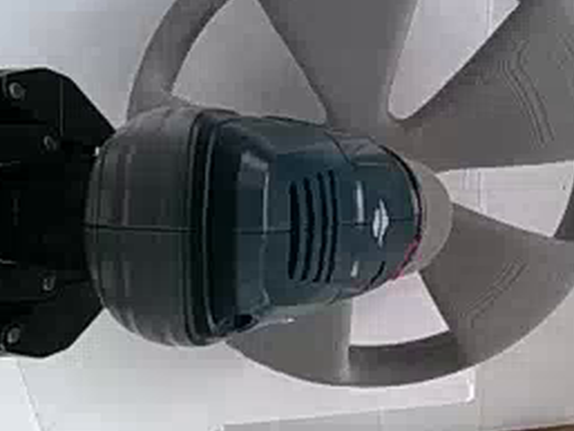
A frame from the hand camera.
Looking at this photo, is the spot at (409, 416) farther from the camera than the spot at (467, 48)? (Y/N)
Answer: Y
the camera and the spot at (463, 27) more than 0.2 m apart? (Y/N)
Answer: Y
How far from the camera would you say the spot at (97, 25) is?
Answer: Its depth is about 0.336 m.
